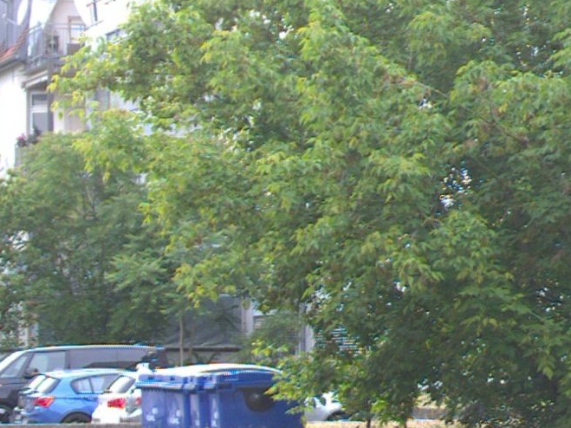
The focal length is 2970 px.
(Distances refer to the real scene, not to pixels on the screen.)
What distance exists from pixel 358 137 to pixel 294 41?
4374 millimetres

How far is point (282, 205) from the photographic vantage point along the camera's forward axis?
2570cm

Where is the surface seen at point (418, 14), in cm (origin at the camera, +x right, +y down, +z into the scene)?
(112, -167, 2508)

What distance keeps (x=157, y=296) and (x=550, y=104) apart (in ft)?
170

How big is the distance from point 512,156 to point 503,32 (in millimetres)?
2874

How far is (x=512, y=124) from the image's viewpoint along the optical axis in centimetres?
2412

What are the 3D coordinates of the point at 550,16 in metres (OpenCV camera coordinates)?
(2.29, -1.70, 25.63)

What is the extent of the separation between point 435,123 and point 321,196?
200 centimetres

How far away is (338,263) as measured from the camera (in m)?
26.0

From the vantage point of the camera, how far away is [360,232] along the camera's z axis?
78.4 feet

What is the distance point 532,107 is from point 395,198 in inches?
52.4

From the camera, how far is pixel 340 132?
23.9 meters

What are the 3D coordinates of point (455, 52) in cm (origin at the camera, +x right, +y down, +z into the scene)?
(141, -133, 2464)

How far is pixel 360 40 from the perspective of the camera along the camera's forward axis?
77.5ft

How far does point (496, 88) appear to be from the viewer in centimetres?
2359

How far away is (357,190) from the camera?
24.0 m

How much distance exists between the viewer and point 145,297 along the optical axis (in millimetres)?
71371
